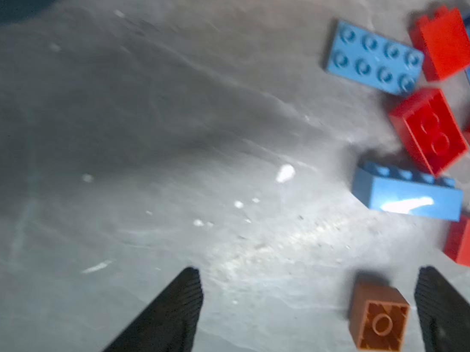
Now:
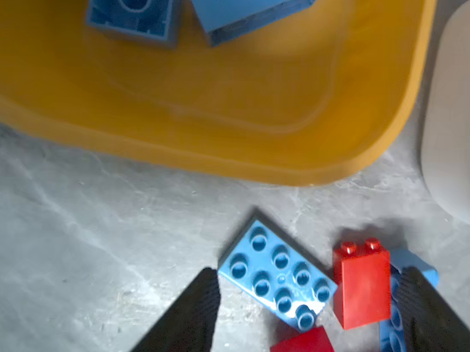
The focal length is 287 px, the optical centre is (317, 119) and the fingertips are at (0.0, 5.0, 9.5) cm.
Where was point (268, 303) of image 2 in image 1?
[373, 82]
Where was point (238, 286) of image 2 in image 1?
[347, 74]
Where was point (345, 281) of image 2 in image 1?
[430, 42]
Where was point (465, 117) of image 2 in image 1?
out of view
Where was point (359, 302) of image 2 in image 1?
[446, 56]
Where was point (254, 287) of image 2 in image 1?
[358, 72]
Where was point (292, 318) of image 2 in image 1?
[397, 87]
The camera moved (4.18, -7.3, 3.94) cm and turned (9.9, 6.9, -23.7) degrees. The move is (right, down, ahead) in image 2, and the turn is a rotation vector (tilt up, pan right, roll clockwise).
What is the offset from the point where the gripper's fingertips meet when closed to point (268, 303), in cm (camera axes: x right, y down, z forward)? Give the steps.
Match in image 1: (373, 82)
Lens distortion: small, but non-square pixels can throw off triangulation
Estimated depth ≈ 15.8 cm
Right of the camera ≈ -2.7 cm
Down from the camera ≈ 9.6 cm
From the fingertips = (right, down, depth) - fingertips = (-2.7, 9.6, 15.8) - (0.0, 5.0, 9.5) = (-2.7, 4.6, 6.3) cm
Between the fingers? no
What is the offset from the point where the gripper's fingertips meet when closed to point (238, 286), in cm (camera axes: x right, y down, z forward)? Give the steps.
Match in image 1: (347, 74)
Lens distortion: small, but non-square pixels can throw off triangulation
Estimated depth ≈ 15.4 cm
Right of the camera ≈ -4.2 cm
Down from the camera ≈ 8.4 cm
From the fingertips = (right, down, depth) - fingertips = (-4.2, 8.4, 15.4) - (0.0, 5.0, 9.5) = (-4.2, 3.4, 5.9) cm
Between the fingers? no
